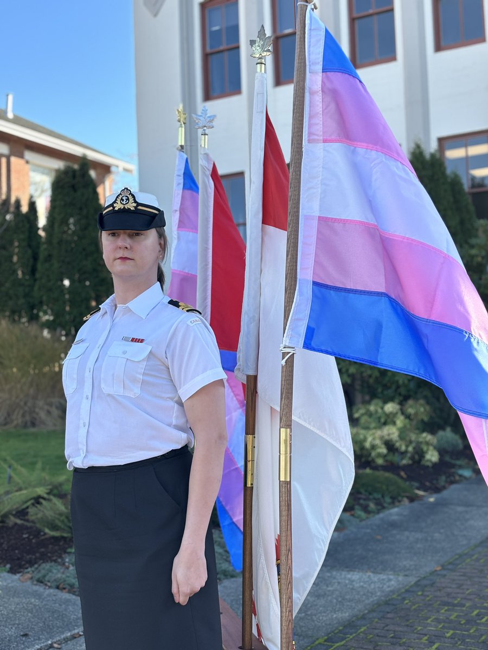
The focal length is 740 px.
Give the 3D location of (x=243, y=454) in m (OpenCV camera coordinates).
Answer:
(0.00, 0.66, 3.74)

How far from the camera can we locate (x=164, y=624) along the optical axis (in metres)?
2.18

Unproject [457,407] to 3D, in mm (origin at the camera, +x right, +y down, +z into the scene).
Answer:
(773, 300, 2670)

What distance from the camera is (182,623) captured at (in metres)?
2.19

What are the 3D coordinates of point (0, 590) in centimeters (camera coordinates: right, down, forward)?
(-145, 159, 440)

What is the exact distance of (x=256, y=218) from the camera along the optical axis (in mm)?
3098

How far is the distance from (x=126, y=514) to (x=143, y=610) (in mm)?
285

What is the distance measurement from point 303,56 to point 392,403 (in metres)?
6.94

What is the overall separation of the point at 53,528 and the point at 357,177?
12.2ft

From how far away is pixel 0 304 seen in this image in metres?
14.5

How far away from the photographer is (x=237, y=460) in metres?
3.73

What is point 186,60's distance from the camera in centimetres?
1395

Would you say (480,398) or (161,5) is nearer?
(480,398)

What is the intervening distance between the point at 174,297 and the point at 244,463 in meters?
1.35

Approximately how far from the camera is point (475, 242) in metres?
9.77

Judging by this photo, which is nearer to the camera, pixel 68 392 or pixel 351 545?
pixel 68 392

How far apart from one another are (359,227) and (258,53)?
0.92 m

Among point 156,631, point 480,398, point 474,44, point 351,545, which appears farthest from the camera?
point 474,44

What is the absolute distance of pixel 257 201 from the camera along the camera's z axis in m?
3.10

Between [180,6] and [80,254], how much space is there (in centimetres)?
508

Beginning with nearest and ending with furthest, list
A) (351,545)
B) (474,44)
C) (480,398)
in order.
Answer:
1. (480,398)
2. (351,545)
3. (474,44)

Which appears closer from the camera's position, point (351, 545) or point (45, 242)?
point (351, 545)

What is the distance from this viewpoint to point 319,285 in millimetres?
2697
